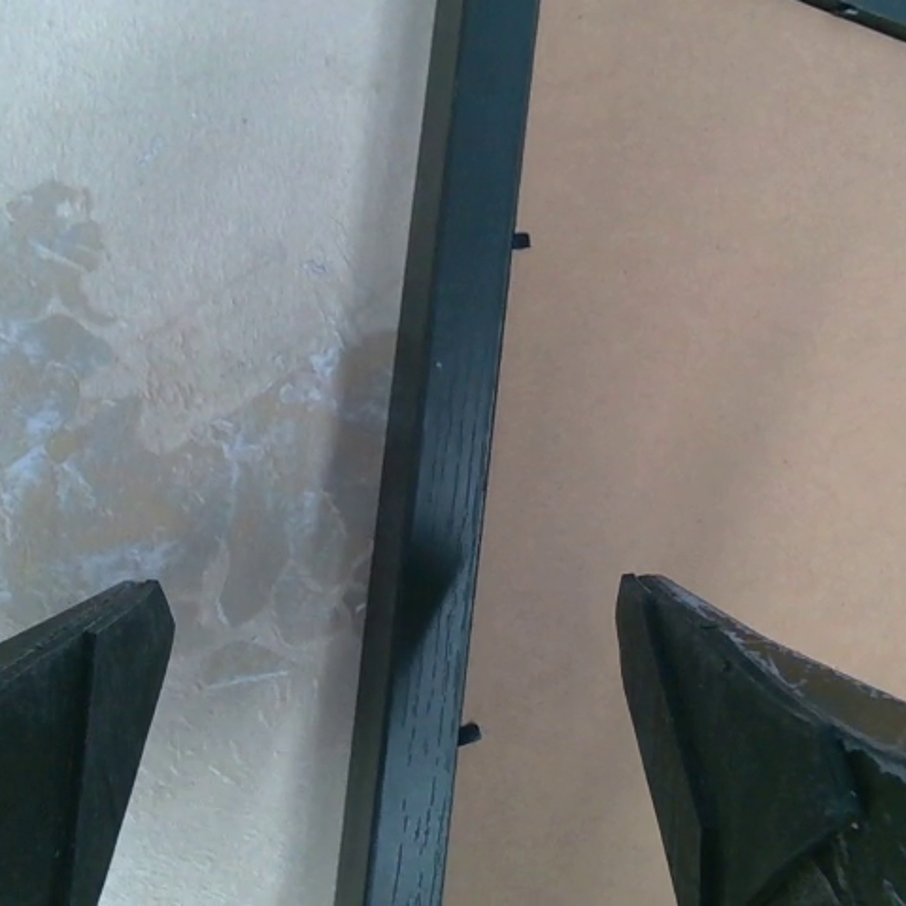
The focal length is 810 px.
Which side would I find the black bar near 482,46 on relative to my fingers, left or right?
Should be right.
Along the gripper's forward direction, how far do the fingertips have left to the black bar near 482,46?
Approx. 11.9 cm.
